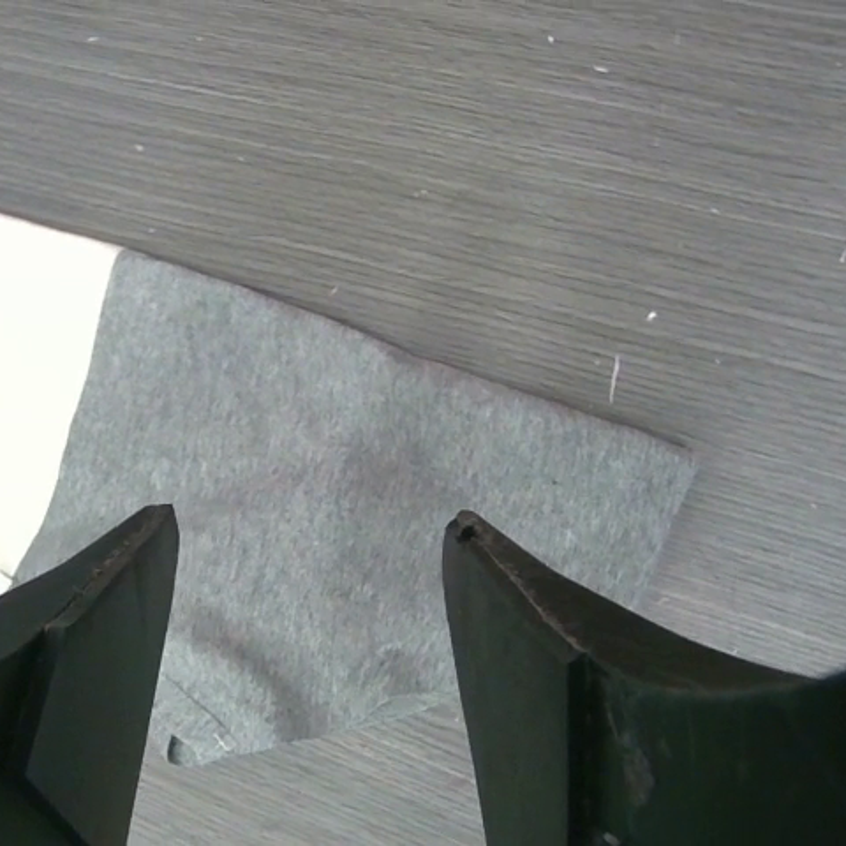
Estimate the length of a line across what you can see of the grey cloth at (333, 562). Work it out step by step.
Real size ≈ 15.1 cm
Edges: (266, 748), (409, 356)
Size in pixels = √((409 − 266)² + (748 − 356)²) = 417 px
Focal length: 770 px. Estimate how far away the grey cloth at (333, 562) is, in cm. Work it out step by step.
Depth = focal length × real size ÷ size in pixels = 770 × 15.1 ÷ 417 = 27.9 cm
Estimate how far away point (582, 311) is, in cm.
26.8
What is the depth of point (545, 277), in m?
0.272
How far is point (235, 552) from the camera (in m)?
0.290
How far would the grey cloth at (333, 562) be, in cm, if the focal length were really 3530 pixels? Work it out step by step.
Depth = focal length × real size ÷ size in pixels = 3530 × 15.1 ÷ 417 = 127.8 cm
